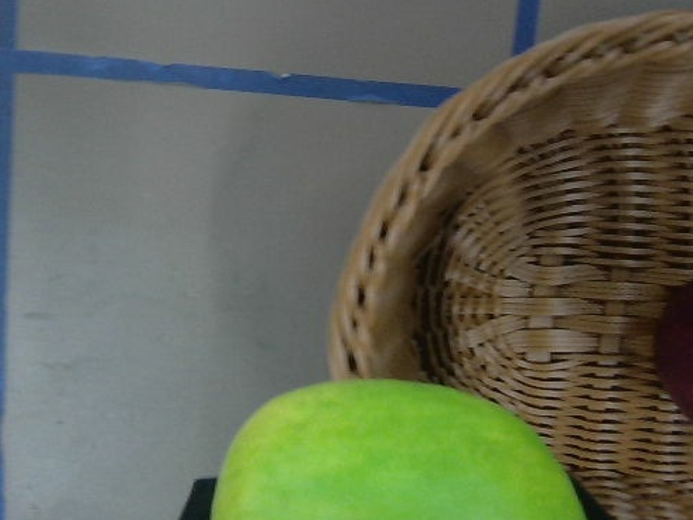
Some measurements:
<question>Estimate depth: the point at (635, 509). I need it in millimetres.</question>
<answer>307 mm</answer>
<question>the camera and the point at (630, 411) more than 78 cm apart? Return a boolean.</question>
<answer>False</answer>
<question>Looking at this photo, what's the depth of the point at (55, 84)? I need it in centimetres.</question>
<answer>30.0 cm</answer>
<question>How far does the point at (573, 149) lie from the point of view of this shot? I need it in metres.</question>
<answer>0.295 m</answer>
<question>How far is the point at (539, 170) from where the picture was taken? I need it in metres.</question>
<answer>0.297 m</answer>
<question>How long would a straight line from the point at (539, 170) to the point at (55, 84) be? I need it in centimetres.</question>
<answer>22.4 cm</answer>
